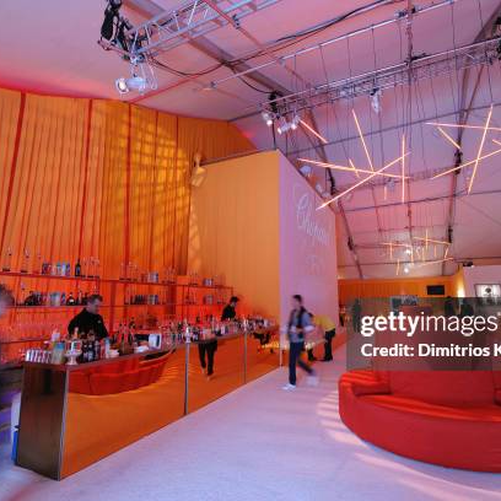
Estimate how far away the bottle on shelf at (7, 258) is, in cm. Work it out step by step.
Edges: (9, 246), (7, 271)
Physical span ≈ 31.9 cm
Span in pixels = sqrt((9 - 7)^2 + (271 - 246)^2) = 25 px
Focal length ≈ 350 px
Distance = focal length * physical span / span in pixels = 350 * 31.9 / 25 = 446.6 cm
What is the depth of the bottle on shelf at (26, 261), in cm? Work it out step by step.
Edges: (27, 248), (24, 272)
Physical span ≈ 34.2 cm
Span in pixels = sqrt((27 - 24)^2 + (272 - 248)^2) = 24 px
Distance = focal length * physical span / span in pixels = 350 * 34.2 / 24 = 498.8 cm
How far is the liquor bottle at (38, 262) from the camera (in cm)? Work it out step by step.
Edges: (39, 251), (38, 273)
Physical span ≈ 32.3 cm
Span in pixels = sqrt((39 - 38)^2 + (273 - 251)^2) = 22 px
Distance = focal length * physical span / span in pixels = 350 * 32.3 / 22 = 513.9 cm
